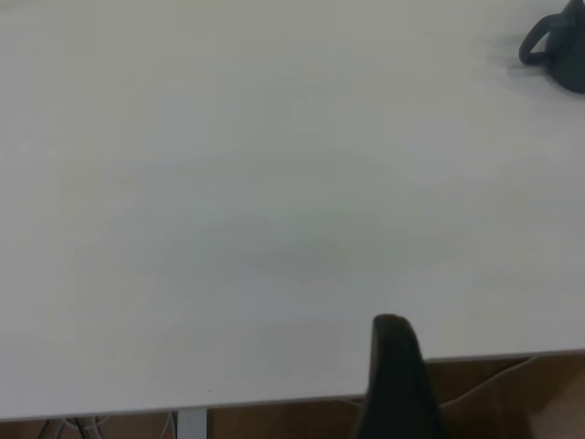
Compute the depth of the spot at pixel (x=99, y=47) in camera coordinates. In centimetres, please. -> I'd estimate 60.8 centimetres.
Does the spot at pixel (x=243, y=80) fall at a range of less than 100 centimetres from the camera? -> yes
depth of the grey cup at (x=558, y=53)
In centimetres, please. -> Close to 55.3 centimetres.
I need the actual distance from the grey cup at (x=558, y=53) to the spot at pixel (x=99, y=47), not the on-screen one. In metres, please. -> They're about 0.472 metres apart.
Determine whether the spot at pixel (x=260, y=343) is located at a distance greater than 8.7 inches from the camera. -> yes
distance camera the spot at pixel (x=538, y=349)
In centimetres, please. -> Close to 46.3 centimetres.
